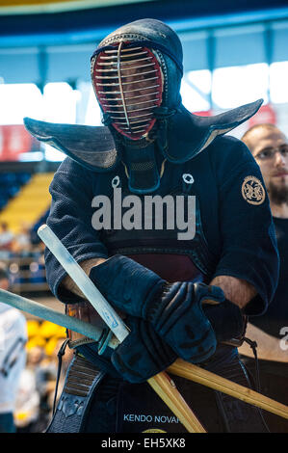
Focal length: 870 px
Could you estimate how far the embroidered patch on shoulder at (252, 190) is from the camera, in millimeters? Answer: Close to 2064 millimeters.
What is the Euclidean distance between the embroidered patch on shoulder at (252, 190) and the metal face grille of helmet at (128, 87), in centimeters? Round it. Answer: Estimated: 38 centimeters.
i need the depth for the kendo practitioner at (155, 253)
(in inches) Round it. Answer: That's 81 inches.
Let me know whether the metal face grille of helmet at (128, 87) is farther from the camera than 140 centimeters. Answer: yes
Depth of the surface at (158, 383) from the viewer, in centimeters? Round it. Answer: Depth: 195 centimeters.
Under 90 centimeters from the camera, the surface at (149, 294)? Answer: no
